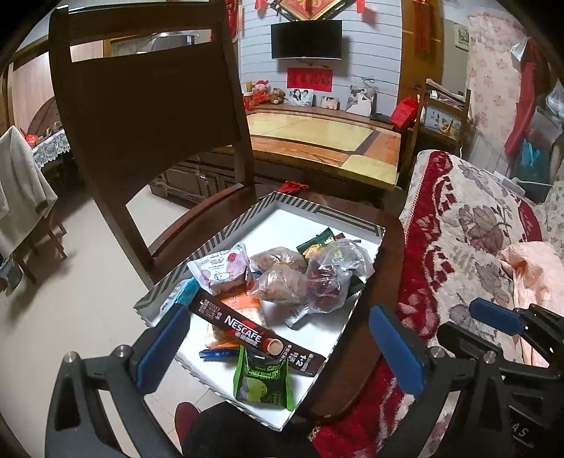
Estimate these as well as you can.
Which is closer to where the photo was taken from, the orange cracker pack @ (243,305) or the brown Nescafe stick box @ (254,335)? the brown Nescafe stick box
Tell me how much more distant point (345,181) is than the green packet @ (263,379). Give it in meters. 0.433 m
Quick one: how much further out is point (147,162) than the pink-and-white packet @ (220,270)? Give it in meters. 0.049 m
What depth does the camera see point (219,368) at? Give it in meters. 0.204 m
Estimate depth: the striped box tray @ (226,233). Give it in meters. 0.338 m
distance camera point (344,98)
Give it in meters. 1.610 m
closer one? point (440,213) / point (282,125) point (440,213)
